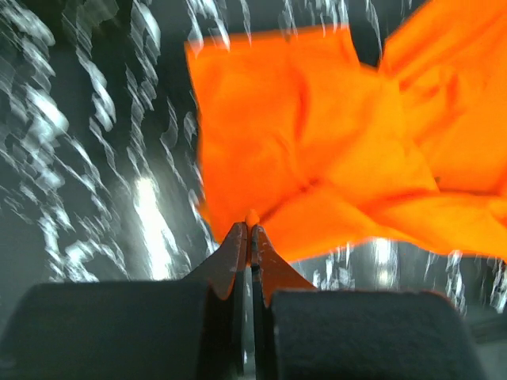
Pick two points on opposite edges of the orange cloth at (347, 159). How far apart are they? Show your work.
Physical span ≈ 22.0 cm
Edges: (346, 29), (348, 241)
Apparent span = √((348 − 346)² + (241 − 29)²) = 212 px
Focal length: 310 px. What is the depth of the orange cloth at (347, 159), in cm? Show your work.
Distance = focal length × physical span / apparent span = 310 × 22.0 / 212 = 32.2 cm
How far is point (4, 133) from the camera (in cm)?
28.5
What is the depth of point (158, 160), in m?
0.307
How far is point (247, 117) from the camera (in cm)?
30.1
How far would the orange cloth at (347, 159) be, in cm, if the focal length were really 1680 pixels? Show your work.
Distance = focal length × physical span / apparent span = 1680 × 22.0 / 212 = 174.3 cm
